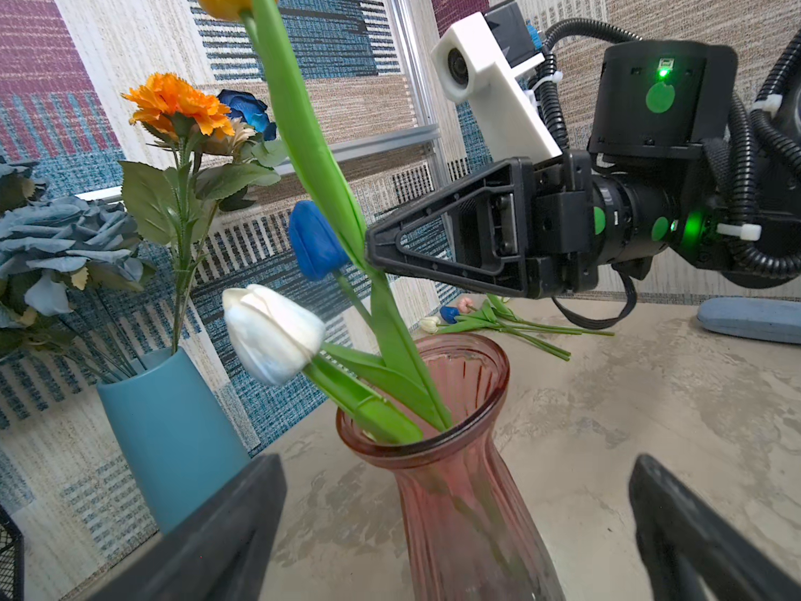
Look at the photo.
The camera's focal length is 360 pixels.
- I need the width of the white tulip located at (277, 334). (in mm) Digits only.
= 40
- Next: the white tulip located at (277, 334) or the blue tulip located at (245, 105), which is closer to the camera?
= white tulip
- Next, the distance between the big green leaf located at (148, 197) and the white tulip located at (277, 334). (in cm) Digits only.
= 32
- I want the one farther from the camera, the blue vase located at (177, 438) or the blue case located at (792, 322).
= blue case
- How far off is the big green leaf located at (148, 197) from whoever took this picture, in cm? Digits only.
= 35
